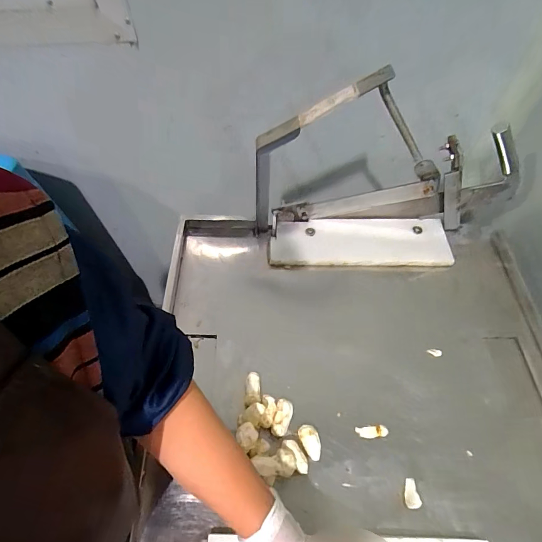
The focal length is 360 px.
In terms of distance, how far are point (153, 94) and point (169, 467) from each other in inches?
26.19

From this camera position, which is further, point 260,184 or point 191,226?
point 191,226

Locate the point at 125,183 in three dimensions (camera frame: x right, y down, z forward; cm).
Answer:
(-36.0, -21.6, 87.4)

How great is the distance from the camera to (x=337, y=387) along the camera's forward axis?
1.714ft

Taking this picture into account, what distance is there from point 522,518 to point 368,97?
2.128ft

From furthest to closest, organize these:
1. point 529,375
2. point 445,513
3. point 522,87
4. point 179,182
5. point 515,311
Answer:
point 179,182 > point 522,87 > point 515,311 > point 529,375 > point 445,513

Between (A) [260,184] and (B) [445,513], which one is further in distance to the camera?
(A) [260,184]

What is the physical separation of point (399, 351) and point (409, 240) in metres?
0.206

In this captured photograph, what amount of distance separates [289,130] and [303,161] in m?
0.304

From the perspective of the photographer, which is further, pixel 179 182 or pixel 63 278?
pixel 179 182

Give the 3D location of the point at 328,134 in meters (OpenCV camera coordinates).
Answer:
(0.113, -0.273, 0.741)

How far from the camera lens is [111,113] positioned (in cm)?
73.9

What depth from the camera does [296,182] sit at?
33.39 inches

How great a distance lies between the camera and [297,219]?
2.197ft

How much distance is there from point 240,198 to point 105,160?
32.8cm

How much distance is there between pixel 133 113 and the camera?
746 millimetres

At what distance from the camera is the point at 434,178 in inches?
23.84

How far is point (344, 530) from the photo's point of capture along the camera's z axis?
0.416m

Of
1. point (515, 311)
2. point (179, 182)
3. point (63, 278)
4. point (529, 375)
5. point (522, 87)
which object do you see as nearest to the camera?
point (63, 278)

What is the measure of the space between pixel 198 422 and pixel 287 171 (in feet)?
2.013

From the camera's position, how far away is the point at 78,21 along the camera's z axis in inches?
23.12

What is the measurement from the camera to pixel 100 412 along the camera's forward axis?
220 mm

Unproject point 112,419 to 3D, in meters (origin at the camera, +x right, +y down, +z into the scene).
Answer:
(-0.106, 0.099, 0.230)
